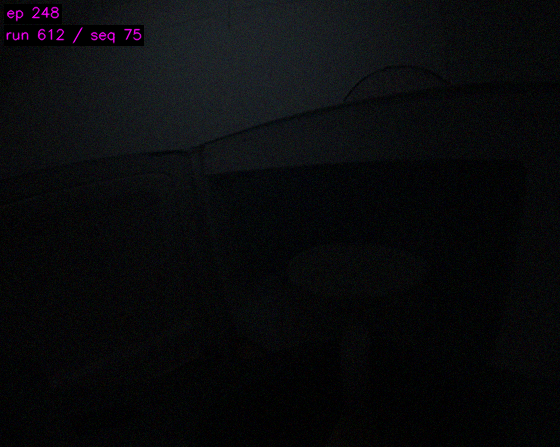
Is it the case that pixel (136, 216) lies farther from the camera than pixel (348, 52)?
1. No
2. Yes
1. No

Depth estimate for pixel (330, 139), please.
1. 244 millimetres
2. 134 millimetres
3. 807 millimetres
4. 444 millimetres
2. 134 millimetres

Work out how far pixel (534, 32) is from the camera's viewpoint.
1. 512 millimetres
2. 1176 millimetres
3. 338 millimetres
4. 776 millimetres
3. 338 millimetres

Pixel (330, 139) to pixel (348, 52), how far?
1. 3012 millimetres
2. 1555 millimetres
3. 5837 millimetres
2. 1555 millimetres

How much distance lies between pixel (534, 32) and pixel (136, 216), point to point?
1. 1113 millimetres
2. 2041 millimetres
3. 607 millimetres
1. 1113 millimetres

